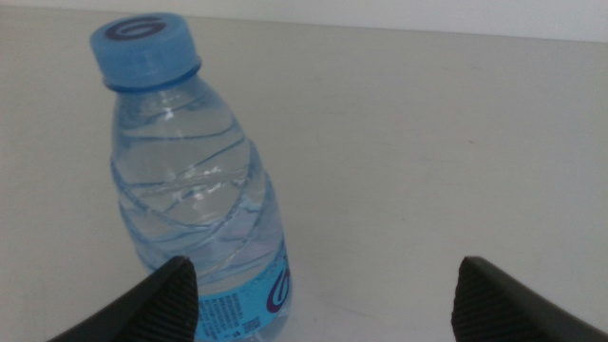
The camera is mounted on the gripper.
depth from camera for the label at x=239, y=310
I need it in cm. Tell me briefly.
Roughly 18 centimetres.

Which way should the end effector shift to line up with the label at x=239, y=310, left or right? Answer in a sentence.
Pretty sure it's left.

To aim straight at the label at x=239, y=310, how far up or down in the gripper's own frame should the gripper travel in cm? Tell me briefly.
Roughly 5 centimetres down.

